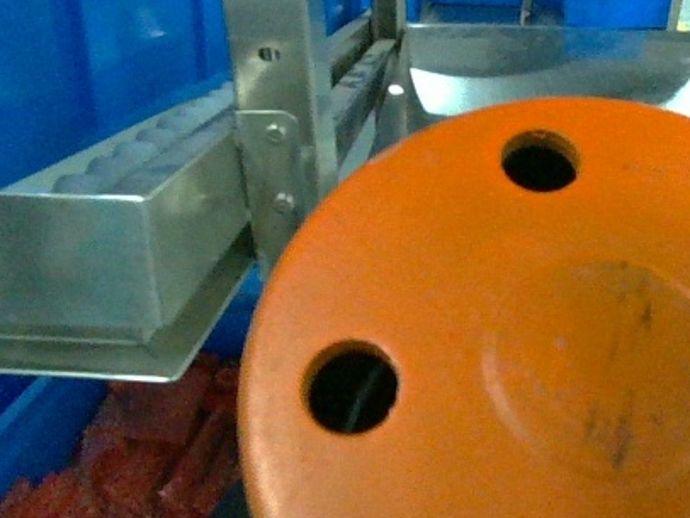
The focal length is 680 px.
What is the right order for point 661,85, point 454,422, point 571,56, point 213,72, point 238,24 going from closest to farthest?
point 454,422, point 238,24, point 213,72, point 661,85, point 571,56

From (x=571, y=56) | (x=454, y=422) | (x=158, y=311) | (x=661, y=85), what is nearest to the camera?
(x=454, y=422)

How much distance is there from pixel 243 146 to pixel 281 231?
0.063 m

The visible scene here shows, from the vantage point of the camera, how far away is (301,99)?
407mm

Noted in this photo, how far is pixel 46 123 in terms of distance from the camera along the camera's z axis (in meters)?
0.408

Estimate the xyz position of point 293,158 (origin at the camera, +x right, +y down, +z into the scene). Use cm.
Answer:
(-3.1, -6.3, 42.8)

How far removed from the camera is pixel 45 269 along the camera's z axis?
0.333m

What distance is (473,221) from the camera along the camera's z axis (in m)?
0.077

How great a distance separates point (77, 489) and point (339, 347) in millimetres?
832

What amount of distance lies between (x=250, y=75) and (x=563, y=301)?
1.181ft

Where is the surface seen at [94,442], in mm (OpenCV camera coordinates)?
(-307, 227, 898)

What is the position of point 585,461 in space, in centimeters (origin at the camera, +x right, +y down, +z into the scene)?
(2.3, 1.9, 6.3)

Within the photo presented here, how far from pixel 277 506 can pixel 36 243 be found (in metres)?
0.295

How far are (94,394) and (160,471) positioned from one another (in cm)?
18.9

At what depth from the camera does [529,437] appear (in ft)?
0.213

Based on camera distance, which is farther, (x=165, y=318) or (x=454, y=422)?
(x=165, y=318)

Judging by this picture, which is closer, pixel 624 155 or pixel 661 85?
pixel 624 155

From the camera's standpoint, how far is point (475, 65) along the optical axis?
2.913 ft

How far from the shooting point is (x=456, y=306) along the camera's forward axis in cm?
7.3

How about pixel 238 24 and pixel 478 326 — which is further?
pixel 238 24

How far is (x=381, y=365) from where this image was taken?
2.90 inches

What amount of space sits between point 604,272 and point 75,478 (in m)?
0.886

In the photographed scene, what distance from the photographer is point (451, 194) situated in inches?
3.11
